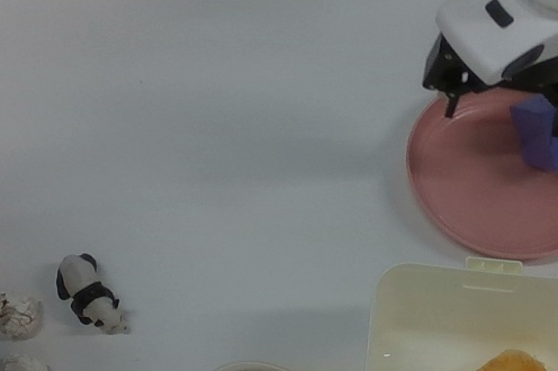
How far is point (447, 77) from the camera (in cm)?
82.0
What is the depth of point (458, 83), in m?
0.814
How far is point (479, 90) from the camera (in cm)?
80.4
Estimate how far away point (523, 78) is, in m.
0.741
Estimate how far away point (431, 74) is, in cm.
80.5
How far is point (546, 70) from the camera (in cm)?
72.6
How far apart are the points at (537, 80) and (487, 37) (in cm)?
9.1
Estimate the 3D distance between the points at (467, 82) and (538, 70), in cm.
8.8
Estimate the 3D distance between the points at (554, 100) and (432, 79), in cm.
9.8
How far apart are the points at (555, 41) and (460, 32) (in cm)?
6.3
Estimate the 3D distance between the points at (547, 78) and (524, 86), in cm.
6.2
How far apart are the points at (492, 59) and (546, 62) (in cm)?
7.6
